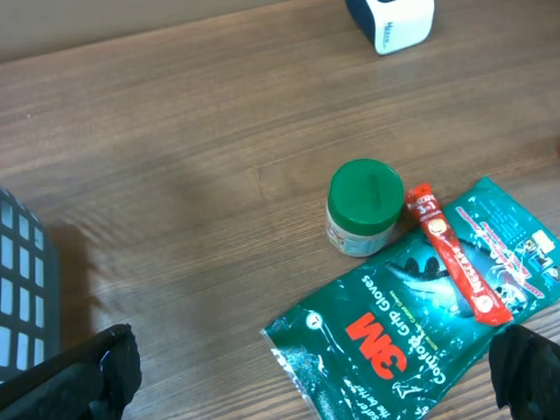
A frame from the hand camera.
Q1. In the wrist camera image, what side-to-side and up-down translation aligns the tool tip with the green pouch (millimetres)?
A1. 51 to the right and 194 down

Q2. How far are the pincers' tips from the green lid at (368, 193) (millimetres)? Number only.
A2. 240

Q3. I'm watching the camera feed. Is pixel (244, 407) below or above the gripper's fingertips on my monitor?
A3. below

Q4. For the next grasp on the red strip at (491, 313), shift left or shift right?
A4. right

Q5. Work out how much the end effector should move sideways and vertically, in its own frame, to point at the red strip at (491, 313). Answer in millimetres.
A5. 156 to the right and 162 down

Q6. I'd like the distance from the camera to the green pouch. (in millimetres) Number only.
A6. 320

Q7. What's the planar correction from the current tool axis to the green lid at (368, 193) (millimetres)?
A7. 41 to the right and 58 down

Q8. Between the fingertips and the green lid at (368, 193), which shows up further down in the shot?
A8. the fingertips

